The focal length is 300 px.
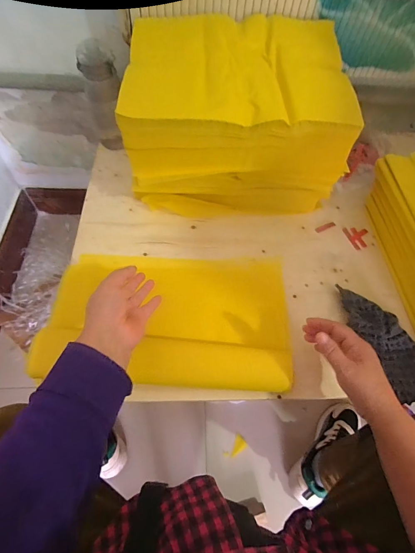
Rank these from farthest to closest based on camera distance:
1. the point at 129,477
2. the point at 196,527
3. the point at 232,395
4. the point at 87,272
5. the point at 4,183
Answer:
the point at 4,183
the point at 129,477
the point at 87,272
the point at 232,395
the point at 196,527

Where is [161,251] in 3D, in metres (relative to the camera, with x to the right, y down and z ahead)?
(-0.084, -0.045, 0.540)

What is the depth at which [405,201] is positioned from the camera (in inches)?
18.91

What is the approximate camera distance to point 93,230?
0.56 meters

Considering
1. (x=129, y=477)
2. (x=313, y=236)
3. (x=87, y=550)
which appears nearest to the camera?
(x=87, y=550)

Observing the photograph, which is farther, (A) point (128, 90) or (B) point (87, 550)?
(A) point (128, 90)

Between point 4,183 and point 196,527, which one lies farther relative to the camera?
point 4,183

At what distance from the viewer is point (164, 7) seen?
1.765 ft

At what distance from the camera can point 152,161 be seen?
0.48m

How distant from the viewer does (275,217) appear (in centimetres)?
59.2

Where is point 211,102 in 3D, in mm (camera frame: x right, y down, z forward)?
(6, -257, 438)

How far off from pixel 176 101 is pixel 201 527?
52.3 centimetres

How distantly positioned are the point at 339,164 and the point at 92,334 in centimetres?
46.3

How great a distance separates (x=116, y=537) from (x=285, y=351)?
0.31 meters

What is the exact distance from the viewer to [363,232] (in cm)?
58.5

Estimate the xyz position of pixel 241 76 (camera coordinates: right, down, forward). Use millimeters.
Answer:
(53, -312, 464)

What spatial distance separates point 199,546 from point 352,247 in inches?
20.03

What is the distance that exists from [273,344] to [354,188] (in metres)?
0.39

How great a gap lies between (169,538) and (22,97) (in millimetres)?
952

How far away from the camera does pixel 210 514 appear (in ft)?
1.01

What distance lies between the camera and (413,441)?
0.31m

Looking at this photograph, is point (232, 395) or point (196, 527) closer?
point (196, 527)

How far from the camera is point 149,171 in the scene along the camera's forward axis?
0.49 meters
